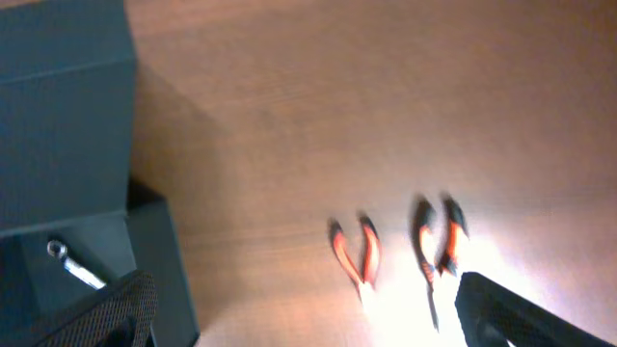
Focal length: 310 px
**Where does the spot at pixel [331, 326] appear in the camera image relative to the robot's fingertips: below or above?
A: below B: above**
A

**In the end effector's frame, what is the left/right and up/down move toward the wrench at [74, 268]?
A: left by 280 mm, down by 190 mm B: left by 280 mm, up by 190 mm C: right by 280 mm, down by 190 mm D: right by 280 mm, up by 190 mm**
A

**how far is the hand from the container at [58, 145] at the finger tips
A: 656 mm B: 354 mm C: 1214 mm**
B

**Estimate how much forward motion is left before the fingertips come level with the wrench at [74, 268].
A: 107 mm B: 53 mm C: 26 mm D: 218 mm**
D

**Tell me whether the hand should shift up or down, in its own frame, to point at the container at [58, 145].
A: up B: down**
B

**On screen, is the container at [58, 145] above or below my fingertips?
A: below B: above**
B

